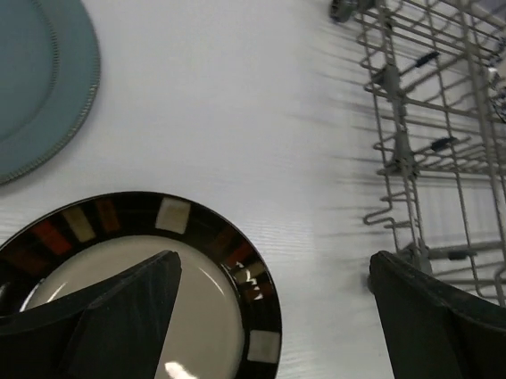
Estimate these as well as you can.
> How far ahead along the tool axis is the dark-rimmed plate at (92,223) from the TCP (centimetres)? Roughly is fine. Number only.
7
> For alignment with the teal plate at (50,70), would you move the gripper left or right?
left
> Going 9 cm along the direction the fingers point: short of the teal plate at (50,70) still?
Yep
